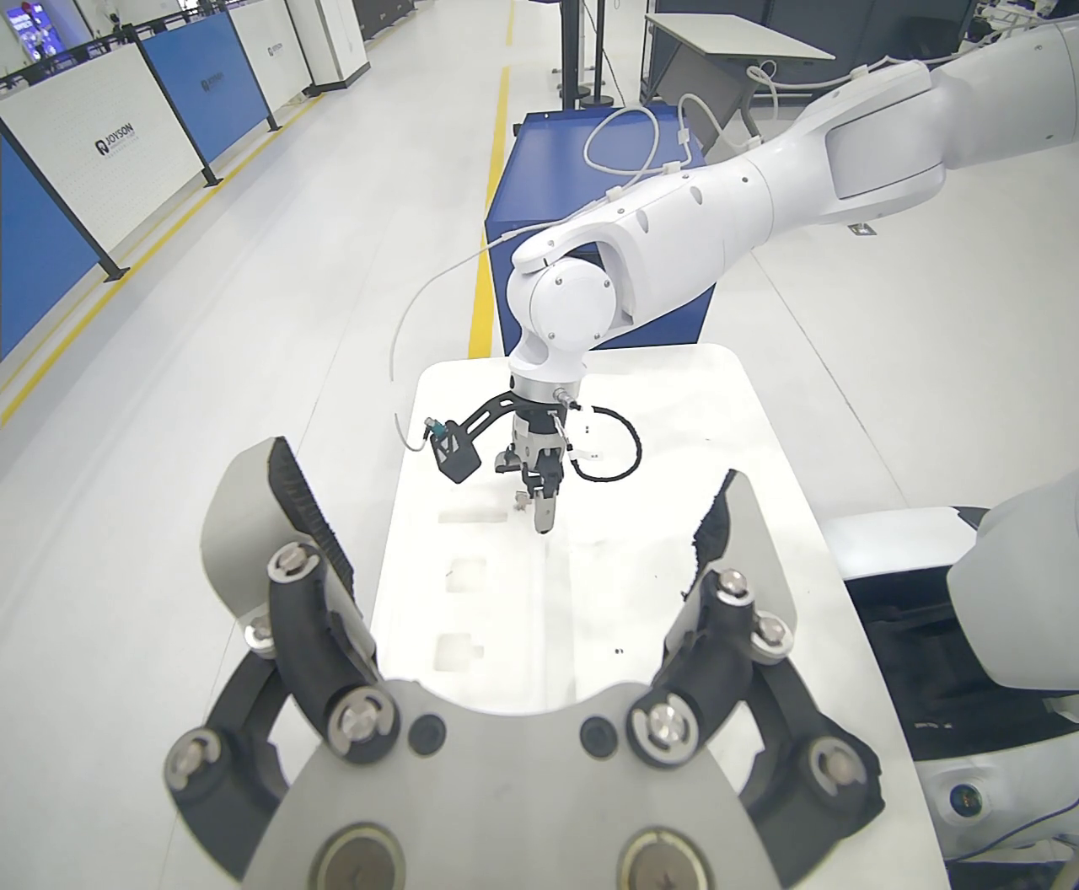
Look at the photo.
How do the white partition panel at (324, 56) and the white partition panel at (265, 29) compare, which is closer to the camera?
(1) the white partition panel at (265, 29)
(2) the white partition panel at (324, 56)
1
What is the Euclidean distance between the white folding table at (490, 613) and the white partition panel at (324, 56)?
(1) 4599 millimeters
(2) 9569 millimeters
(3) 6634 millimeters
3
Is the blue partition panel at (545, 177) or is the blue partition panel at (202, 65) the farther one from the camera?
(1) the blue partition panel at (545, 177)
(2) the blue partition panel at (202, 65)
2
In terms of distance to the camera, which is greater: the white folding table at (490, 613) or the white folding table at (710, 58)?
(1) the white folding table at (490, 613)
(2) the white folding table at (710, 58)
2
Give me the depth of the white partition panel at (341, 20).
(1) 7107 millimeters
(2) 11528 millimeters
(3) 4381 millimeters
3
